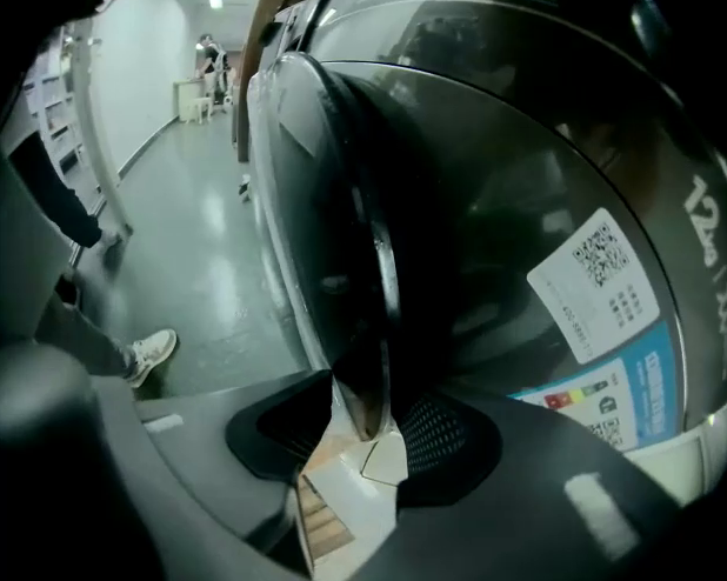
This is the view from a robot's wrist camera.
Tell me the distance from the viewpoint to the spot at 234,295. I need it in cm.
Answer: Around 63.9 cm
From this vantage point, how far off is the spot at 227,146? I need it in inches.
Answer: Around 49.3 in
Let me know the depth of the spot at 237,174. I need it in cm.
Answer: Around 104.5 cm
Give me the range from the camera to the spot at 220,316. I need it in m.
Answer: Around 0.577 m
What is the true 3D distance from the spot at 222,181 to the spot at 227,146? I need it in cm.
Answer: Around 86.2 cm
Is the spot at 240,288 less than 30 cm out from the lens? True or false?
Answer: False
